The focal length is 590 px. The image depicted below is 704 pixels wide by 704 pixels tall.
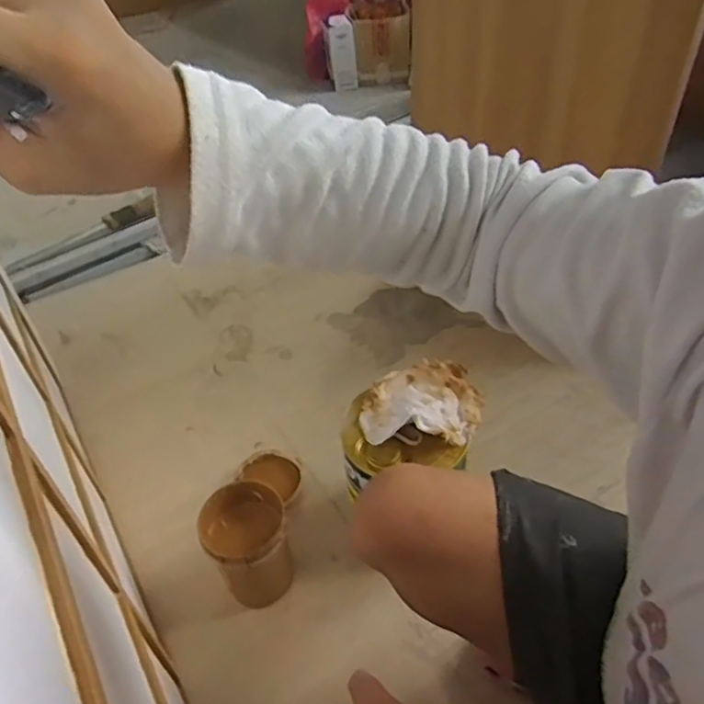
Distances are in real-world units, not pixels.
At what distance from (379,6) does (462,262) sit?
249.2cm

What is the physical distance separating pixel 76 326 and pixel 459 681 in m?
1.033

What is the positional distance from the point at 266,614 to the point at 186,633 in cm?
11.0

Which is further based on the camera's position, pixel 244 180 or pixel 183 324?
pixel 183 324

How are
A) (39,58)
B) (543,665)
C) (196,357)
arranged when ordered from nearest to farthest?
1. (39,58)
2. (543,665)
3. (196,357)

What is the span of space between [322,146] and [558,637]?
1.458 feet

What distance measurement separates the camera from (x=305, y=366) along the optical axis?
1148 mm

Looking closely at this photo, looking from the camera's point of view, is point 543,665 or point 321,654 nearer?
point 543,665

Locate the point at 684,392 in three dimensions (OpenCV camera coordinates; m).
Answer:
(0.141, 0.017, 0.250)

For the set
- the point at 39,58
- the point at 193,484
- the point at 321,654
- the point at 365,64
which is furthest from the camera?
the point at 365,64

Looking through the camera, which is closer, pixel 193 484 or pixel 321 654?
pixel 321 654

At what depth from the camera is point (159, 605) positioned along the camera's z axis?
2.650 ft

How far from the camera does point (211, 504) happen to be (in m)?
0.751

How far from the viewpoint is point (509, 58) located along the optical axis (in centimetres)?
116.3

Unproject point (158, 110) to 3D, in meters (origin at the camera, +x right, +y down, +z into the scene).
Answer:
(-0.080, -0.100, 0.242)

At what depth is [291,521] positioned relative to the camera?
90.1 centimetres

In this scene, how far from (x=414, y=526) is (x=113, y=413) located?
0.740 m

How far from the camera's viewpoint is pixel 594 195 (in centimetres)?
29.8

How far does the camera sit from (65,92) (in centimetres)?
20.6

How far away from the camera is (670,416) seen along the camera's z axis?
269 millimetres

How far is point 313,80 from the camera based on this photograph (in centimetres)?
247.9

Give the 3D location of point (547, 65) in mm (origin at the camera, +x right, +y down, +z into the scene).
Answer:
(374, -548, 1122)

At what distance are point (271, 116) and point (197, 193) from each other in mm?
60
